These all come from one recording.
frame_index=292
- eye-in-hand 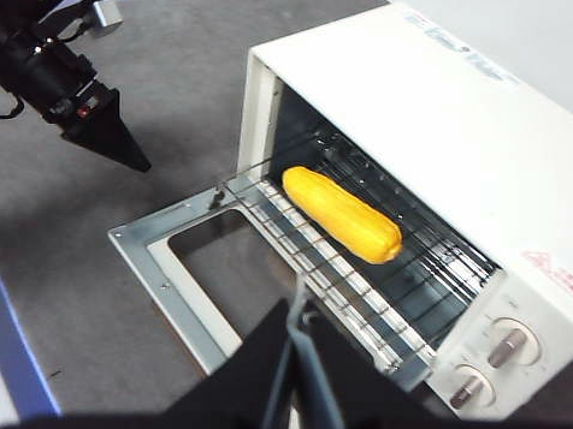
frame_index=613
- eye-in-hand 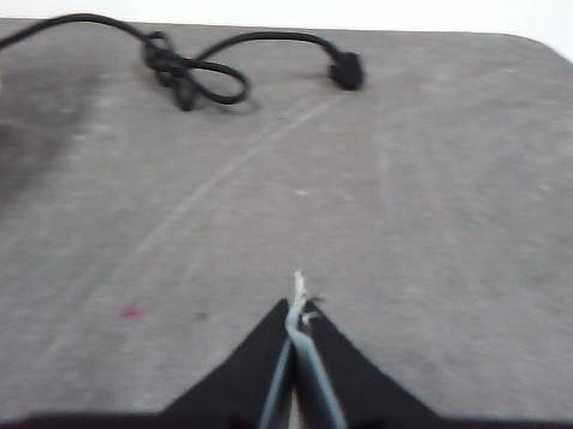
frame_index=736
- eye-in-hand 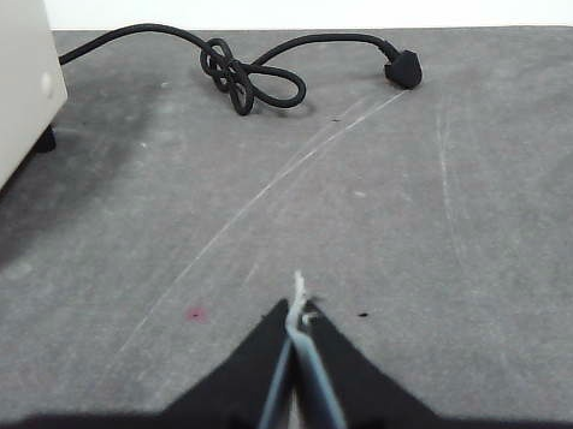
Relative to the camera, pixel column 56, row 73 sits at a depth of 425 mm.
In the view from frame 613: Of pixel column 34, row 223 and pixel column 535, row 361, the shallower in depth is pixel column 535, row 361.
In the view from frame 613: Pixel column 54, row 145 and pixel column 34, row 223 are 103 mm apart.
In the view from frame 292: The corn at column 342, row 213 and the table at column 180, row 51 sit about 451 mm from each other.
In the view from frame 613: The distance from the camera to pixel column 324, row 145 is 448 mm.
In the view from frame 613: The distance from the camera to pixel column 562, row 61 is 660 mm.
